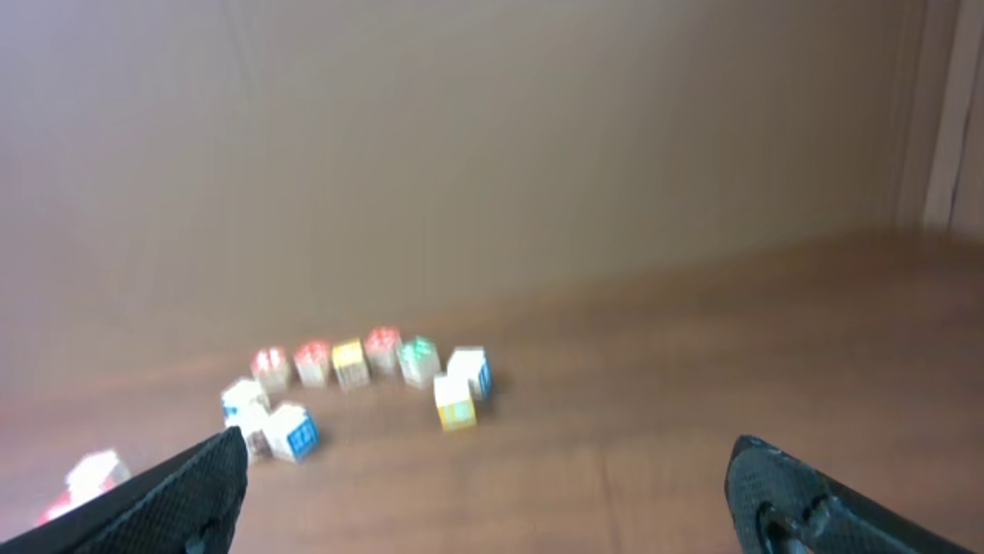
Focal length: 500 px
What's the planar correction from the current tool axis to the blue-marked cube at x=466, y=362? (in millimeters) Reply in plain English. The sideways and vertical offset from the gripper's axis to the blue-marked cube at x=466, y=362 is 22 mm to the left and 198 mm down.
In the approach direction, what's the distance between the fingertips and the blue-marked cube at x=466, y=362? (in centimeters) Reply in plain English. To be level with the blue-marked cube at x=466, y=362, the gripper must still advance 32.3 cm.
